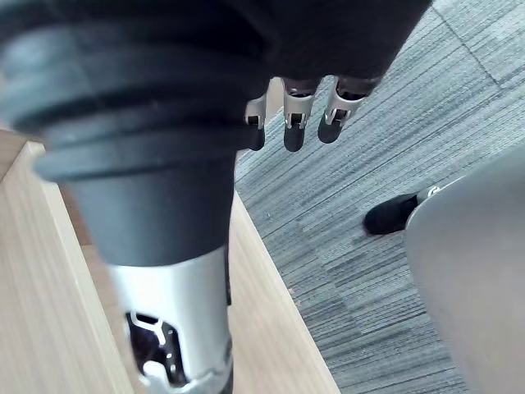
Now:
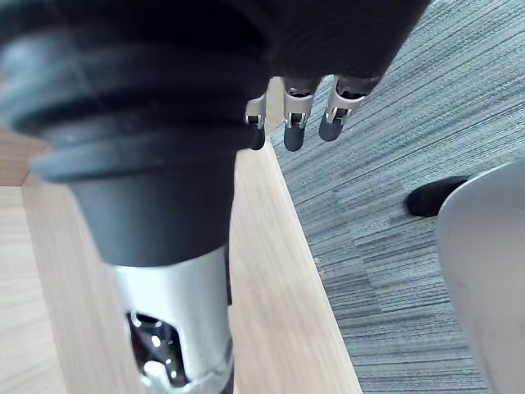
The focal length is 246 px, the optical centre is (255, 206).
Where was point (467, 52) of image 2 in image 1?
[392, 85]
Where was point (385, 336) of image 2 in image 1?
[369, 359]
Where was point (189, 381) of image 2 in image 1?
on the gripper
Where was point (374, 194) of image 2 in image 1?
[334, 219]
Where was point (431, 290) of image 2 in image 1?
[403, 305]
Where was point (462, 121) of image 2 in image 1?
[398, 146]
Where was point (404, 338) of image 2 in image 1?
[388, 359]
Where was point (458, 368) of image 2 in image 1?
[443, 381]
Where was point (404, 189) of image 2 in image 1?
[360, 211]
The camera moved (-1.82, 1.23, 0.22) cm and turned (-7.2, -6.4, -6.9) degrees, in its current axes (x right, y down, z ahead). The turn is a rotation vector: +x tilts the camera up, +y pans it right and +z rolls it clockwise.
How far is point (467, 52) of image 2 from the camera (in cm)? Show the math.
Same point in image 1: (392, 85)
Lens distortion: too large to triangulate
Estimated depth ≈ 43.8 cm
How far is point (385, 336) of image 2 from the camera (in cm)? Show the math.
Same point in image 1: (369, 359)
Lens distortion: small
With the camera's turn undone = (369, 359) rotated by (7.2, 6.4, 6.9) degrees = (377, 339)
Shift in x = 377 - 385 = -8 px, too small to triangulate
Estimated depth ≈ 54.7 cm
